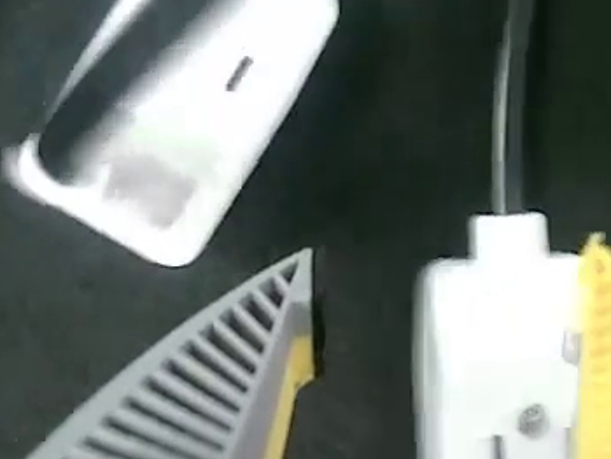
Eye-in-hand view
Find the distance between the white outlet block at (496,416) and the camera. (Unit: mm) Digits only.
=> 110
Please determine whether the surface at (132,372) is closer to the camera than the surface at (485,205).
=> yes
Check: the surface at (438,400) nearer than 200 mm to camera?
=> yes
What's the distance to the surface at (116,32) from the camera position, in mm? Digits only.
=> 125
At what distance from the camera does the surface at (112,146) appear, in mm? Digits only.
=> 126
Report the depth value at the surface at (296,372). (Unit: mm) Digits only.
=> 112
